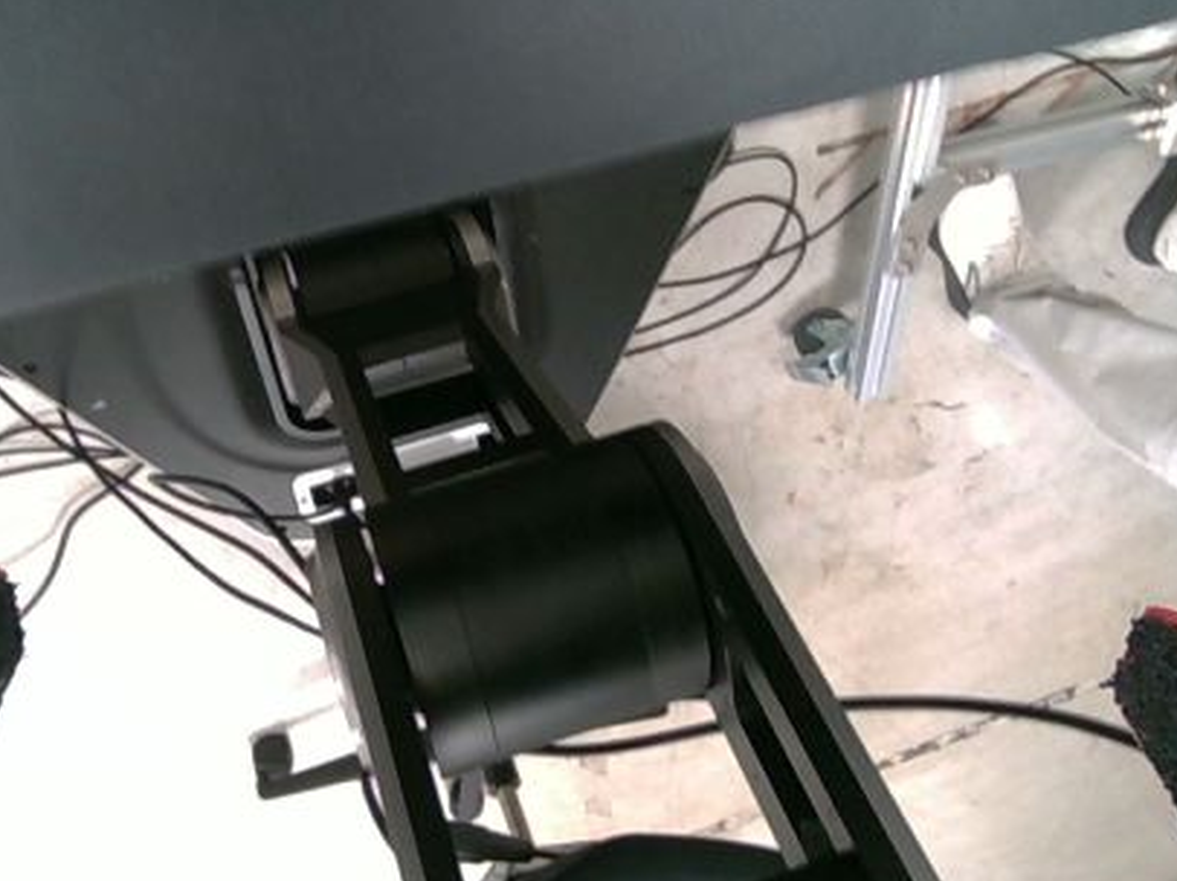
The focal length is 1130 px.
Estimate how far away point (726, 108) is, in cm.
17.4
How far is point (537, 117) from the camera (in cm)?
16.6
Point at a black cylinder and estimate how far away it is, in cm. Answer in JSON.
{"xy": [543, 592], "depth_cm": 44.6}
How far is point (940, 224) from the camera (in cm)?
127.2
